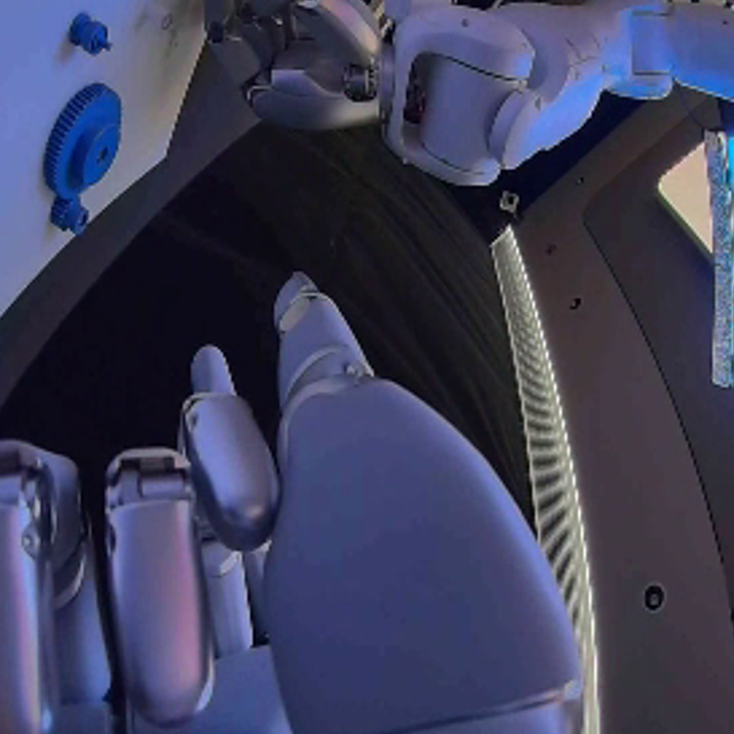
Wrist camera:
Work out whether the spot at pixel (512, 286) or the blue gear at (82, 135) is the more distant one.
The spot at pixel (512, 286)
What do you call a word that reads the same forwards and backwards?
A word that reads the same in both directions is called a palindrome.
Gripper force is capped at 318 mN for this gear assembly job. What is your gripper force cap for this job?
318 mN
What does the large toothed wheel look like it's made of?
It looks like it's made of plastic.
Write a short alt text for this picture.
Two robotic hands near a pale surface holding blue gears, under bluish light.
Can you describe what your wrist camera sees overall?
A robotic hand with jointed fingers fills the lower part of the view, and another robotic hand and arm reach across the top. Blue toothed parts sit on a pale surface at the upper left, with a dark area in the middle. A bright striped strip runs down the right side beside a dark panel.
